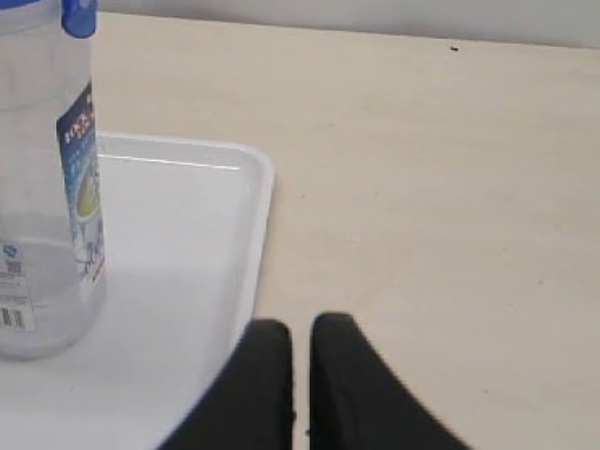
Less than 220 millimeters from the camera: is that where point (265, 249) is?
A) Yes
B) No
B
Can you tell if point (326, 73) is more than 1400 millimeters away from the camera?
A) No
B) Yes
A
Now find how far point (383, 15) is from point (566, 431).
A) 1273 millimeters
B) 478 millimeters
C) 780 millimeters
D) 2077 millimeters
B
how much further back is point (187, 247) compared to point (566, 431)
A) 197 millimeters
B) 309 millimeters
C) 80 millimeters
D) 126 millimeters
C
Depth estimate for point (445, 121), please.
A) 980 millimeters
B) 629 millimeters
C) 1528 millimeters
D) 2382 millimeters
B
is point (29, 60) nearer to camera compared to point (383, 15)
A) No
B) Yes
B
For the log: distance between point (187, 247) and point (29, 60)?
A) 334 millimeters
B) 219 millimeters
B
